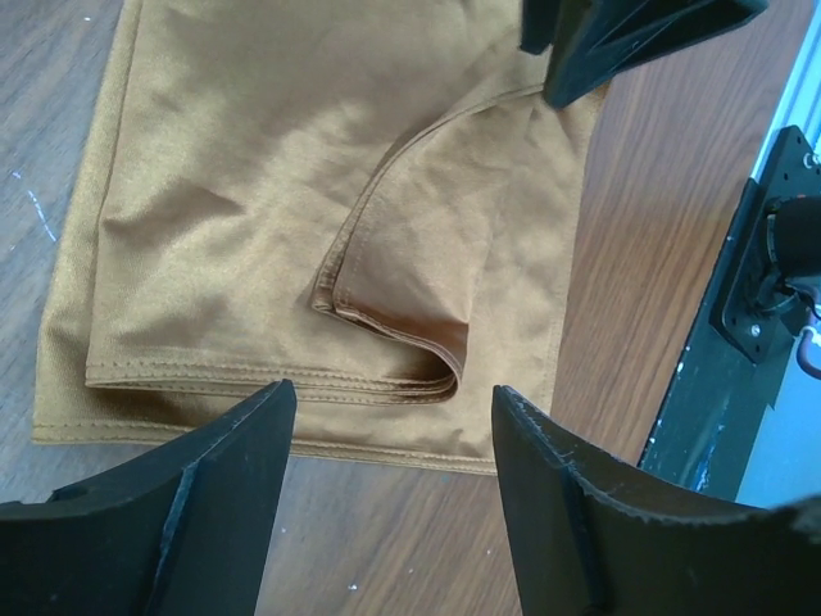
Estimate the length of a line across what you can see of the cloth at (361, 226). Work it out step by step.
Physical size ≈ 24.6 cm
Opposite edges: (71, 207), (573, 241)
Apparent size = √((573 − 71)² + (241 − 207)²) = 503 px
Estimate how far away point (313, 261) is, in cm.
21.9
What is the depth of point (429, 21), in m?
0.25
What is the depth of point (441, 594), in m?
0.26
